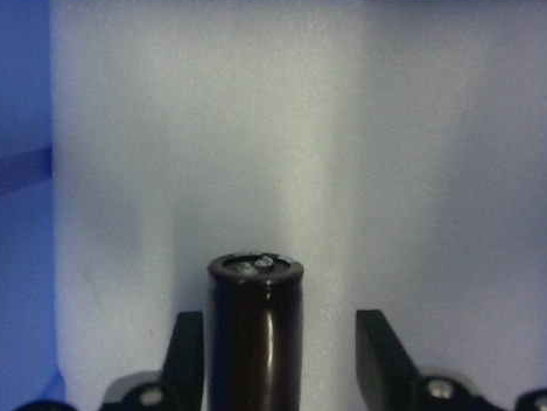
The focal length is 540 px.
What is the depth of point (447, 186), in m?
0.19
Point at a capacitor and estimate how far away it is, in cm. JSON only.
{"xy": [254, 287], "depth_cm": 16.0}
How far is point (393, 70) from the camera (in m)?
0.19
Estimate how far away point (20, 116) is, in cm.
17.6
